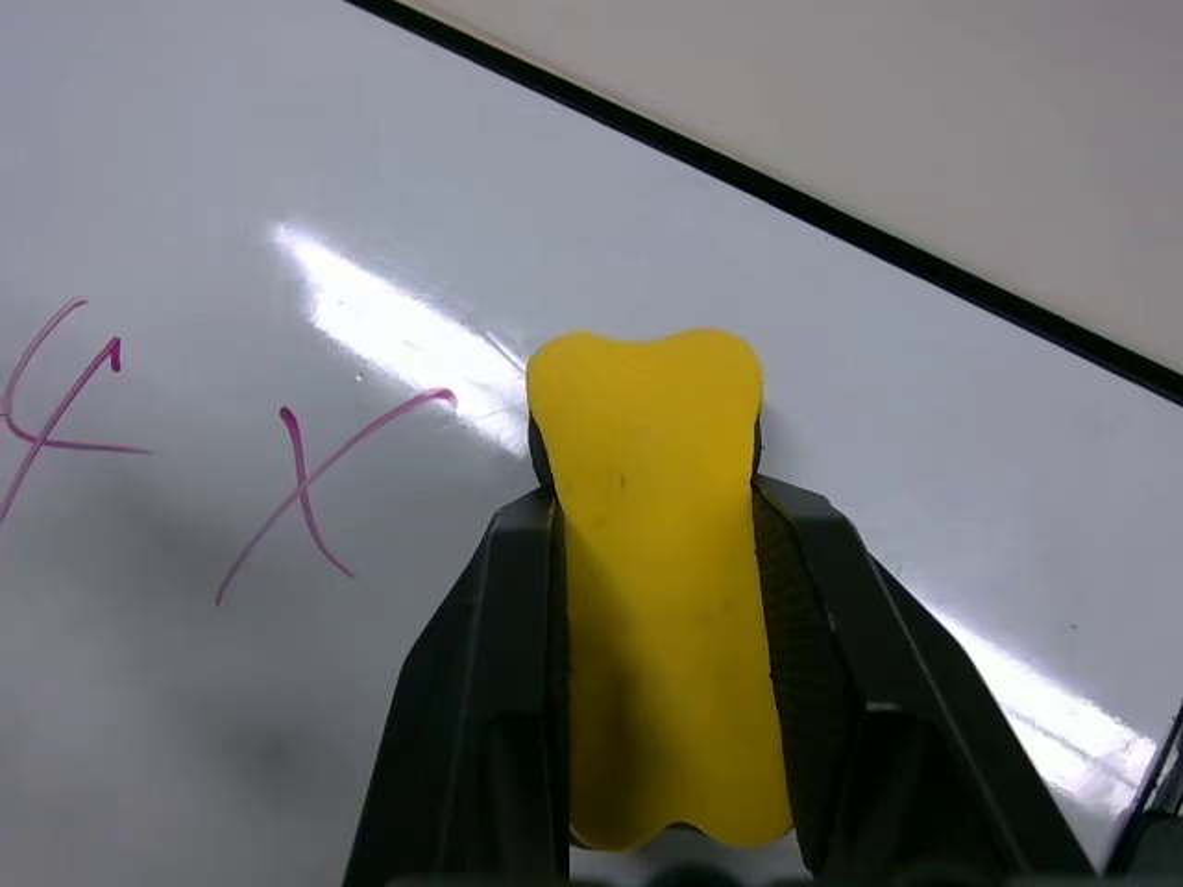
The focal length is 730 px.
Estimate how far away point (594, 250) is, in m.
0.14
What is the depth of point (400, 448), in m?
0.14
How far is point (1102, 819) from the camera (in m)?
0.11
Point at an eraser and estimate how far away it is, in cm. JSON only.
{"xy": [658, 594], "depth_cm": 9.0}
